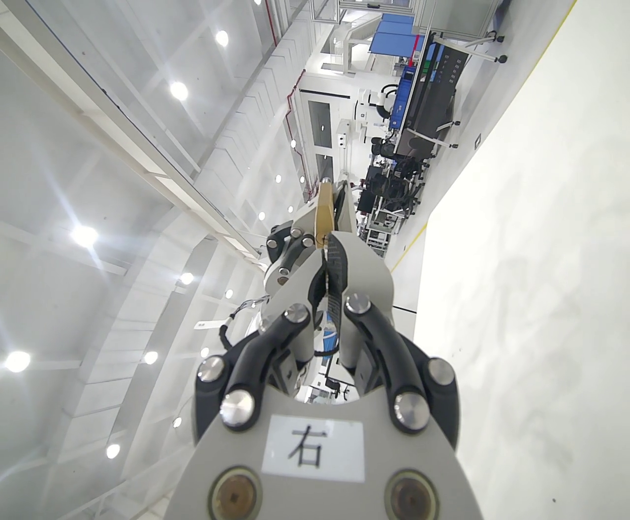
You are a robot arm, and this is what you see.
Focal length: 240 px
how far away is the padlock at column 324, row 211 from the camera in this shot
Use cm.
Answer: Around 14.7 centimeters.
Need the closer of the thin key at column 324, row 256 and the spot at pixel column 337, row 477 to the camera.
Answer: The spot at pixel column 337, row 477 sits closer.
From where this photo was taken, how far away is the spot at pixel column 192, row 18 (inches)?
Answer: Somewhere near 110.5 inches.
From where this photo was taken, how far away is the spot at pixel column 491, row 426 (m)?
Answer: The depth is 0.224 meters.
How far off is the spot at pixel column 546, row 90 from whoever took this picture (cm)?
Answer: About 24.8 centimeters from the camera.
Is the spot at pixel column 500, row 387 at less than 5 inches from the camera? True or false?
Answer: False
